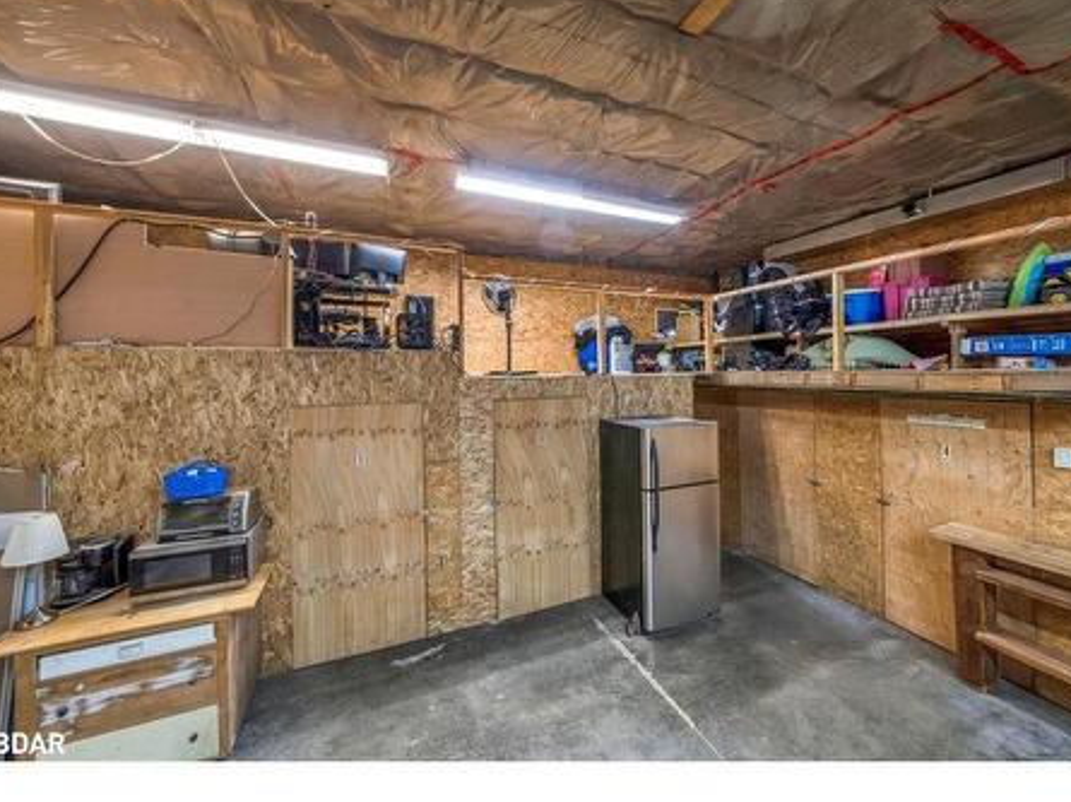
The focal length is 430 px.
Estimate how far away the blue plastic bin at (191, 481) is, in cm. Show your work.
Opposite edges: (161, 485), (230, 475)
True size ~ 38.6 cm
Size in the image = sqrt((230 - 161)**2 + (485 - 475)**2) = 70 px
Depth = focal length * true size / size in the image = 430 * 38.6 / 70 = 237.1 cm
